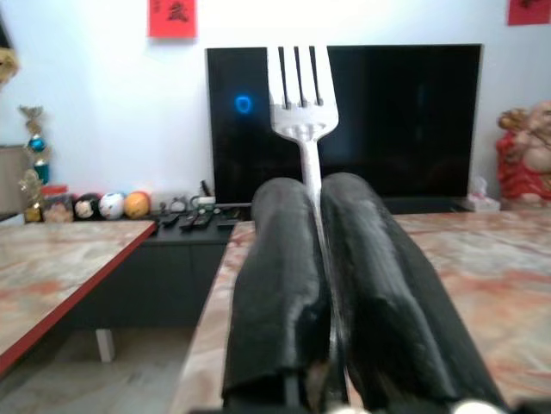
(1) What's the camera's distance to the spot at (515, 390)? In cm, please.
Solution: About 33.5 cm.
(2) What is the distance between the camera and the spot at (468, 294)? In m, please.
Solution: It's about 0.522 m away.
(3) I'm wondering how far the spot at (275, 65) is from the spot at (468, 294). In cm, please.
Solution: Close to 52.8 cm.
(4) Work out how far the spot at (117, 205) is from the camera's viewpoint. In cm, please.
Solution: It's 150.8 cm away.
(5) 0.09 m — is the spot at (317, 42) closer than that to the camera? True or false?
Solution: false
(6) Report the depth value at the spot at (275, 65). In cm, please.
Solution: That's 13.0 cm.
